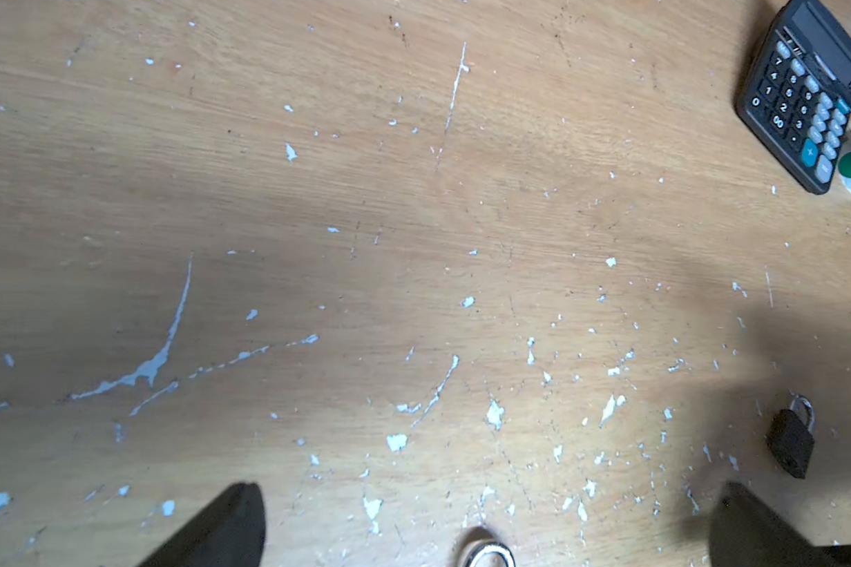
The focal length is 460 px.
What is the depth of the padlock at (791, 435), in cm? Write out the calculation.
Actual size ≈ 5.4 cm
Edge pixels: (782, 467), (803, 396)
Apparent size = √((803 − 782)² + (467 − 396)²) = 74 px
Depth = focal length × actual size / apparent size = 460 × 5.4 / 74 = 33.6 cm
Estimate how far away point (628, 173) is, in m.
0.317
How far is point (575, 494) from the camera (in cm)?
23.8
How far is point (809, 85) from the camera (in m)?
0.424
